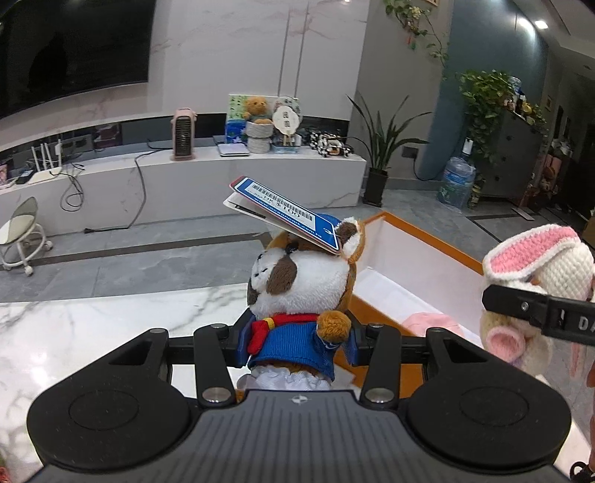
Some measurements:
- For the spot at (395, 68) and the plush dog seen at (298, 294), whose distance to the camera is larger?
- the spot at (395, 68)
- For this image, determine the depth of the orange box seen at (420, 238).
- 15.9 in
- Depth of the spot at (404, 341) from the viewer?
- 3.7 in
